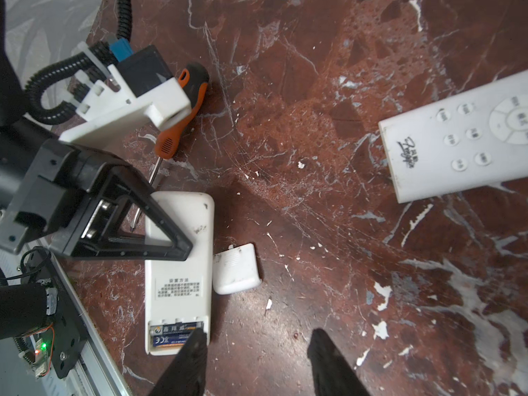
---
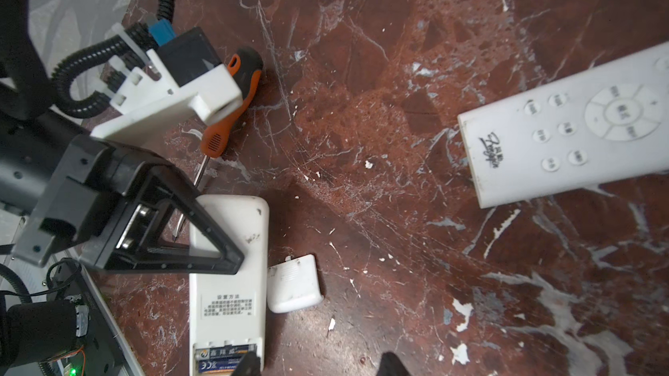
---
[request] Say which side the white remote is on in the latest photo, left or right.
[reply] right
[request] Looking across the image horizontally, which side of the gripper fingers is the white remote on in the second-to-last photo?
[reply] right
